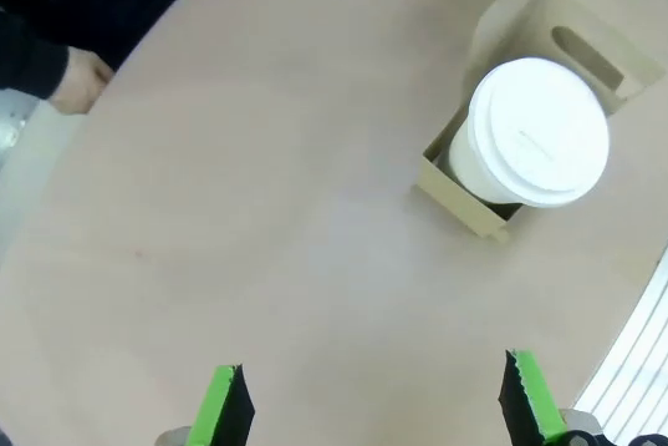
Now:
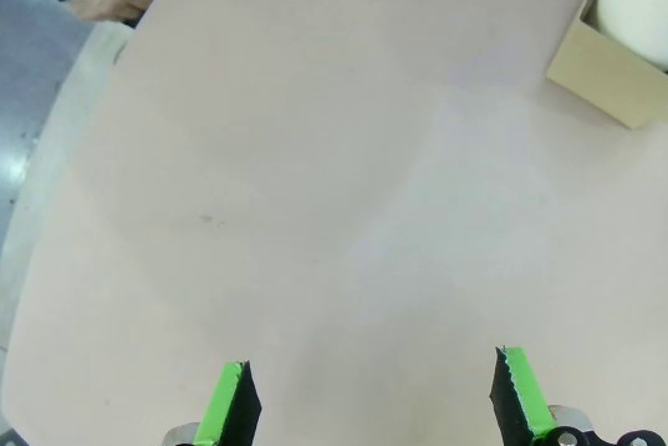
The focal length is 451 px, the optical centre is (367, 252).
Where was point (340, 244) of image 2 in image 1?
[236, 296]
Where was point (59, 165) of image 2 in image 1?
[41, 149]
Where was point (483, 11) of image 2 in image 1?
[383, 119]
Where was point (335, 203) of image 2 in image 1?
[237, 263]
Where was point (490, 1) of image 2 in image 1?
[392, 111]
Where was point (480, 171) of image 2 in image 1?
[351, 256]
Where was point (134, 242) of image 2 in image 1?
[88, 263]
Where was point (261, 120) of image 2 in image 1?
[193, 186]
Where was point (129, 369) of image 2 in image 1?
[71, 360]
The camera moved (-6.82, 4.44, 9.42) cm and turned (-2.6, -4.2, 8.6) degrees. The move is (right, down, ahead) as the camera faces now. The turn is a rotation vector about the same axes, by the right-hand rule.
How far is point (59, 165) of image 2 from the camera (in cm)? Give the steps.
Match in image 1: (41, 149)
Lens distortion: too large to triangulate
Estimated depth ≈ 129.8 cm
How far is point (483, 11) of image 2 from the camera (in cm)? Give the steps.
Match in image 1: (383, 119)
Lens distortion: too large to triangulate
Estimated depth ≈ 32.0 cm
